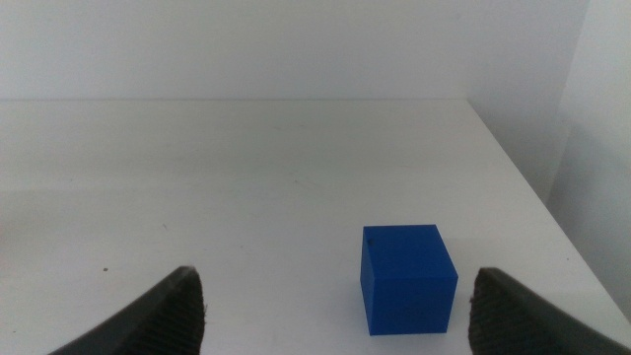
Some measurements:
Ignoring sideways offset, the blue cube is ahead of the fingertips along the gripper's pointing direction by 12 centimetres.
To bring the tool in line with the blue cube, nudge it right.
